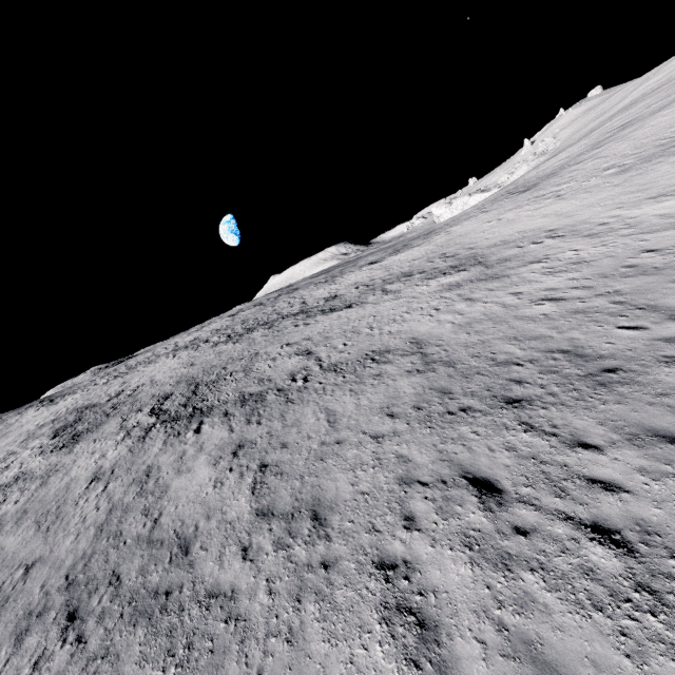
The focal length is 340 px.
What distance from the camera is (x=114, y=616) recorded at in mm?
8172

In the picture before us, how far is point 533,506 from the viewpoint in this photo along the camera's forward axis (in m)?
6.99

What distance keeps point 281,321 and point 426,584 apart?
2935 centimetres

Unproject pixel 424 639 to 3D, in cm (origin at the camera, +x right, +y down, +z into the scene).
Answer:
(145, 503, 562)

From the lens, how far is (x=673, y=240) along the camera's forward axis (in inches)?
574

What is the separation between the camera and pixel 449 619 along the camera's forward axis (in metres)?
5.75

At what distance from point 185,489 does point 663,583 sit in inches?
497

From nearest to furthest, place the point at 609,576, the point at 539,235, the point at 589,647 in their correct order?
1. the point at 589,647
2. the point at 609,576
3. the point at 539,235

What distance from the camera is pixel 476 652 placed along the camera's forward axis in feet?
17.2

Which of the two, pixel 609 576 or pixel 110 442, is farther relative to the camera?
pixel 110 442

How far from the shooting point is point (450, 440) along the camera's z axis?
9.52m

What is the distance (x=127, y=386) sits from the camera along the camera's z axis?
36.0 m

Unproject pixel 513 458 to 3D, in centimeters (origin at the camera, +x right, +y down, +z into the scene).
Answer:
(428, 295, 823)

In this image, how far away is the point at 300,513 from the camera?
9094 millimetres

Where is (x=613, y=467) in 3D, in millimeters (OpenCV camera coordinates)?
(5819, 2748, 7121)

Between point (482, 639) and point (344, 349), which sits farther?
point (344, 349)

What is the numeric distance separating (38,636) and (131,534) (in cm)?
280

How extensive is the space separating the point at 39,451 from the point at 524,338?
31.6 m

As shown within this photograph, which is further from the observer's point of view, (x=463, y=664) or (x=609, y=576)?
(x=609, y=576)

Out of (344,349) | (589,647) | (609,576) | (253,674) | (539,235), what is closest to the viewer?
(589,647)

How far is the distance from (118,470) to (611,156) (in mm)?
43866

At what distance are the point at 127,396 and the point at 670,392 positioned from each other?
35.2 metres

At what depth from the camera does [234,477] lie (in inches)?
459
